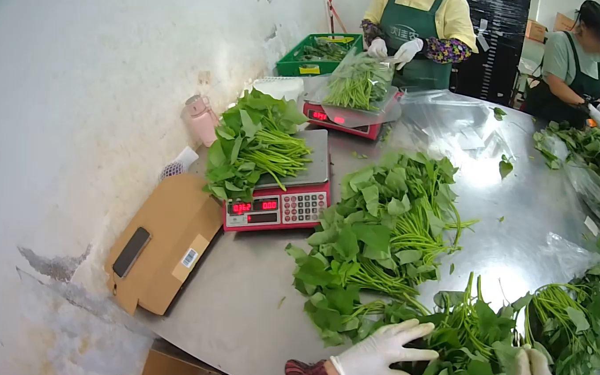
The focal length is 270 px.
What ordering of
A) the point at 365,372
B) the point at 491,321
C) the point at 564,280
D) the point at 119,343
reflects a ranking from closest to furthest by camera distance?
1. the point at 365,372
2. the point at 491,321
3. the point at 564,280
4. the point at 119,343

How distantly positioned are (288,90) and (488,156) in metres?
0.91

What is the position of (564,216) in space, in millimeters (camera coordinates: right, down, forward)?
(896, 53, 592)

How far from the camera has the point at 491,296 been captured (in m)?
0.51

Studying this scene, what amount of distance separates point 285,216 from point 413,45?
84.1 centimetres

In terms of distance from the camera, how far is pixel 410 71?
116.0 centimetres

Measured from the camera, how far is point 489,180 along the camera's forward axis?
0.75m

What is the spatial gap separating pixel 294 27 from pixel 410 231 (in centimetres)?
170.8

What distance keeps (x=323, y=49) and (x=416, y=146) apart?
4.100 feet

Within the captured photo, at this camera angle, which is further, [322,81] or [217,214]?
[322,81]

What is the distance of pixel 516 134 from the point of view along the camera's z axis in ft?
2.78

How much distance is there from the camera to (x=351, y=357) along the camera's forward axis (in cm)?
32.0

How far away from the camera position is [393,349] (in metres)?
0.31

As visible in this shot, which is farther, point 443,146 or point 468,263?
point 443,146

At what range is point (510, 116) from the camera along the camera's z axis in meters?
0.94

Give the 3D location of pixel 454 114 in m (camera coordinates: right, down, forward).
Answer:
(0.634, -0.333, 0.980)

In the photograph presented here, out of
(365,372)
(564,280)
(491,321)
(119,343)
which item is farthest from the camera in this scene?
(119,343)

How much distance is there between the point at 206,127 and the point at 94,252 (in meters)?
0.64

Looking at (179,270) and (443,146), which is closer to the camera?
(179,270)

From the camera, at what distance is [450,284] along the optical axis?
1.823 feet

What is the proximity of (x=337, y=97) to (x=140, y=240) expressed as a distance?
791mm

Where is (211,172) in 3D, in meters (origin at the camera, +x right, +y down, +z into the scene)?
(-0.234, -0.044, 0.693)

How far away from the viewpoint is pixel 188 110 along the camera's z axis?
97.3cm
